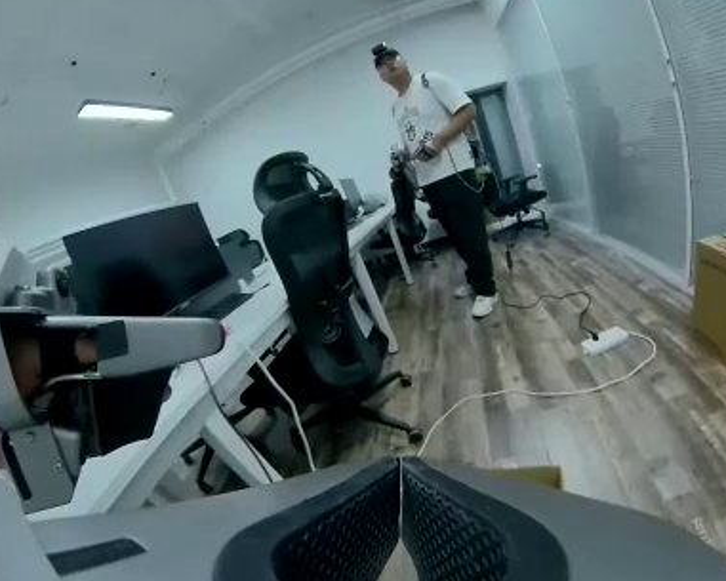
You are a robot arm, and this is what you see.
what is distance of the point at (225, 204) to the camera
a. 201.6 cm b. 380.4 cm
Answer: b. 380.4 cm
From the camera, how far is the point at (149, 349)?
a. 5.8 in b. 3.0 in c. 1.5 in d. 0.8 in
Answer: a. 5.8 in
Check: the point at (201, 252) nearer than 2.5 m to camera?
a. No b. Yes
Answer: b. Yes
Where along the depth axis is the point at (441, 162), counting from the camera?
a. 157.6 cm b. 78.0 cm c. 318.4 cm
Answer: a. 157.6 cm
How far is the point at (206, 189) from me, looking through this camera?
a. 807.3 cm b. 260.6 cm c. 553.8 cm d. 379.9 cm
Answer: d. 379.9 cm
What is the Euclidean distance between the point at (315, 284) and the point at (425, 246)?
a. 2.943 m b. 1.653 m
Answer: a. 2.943 m
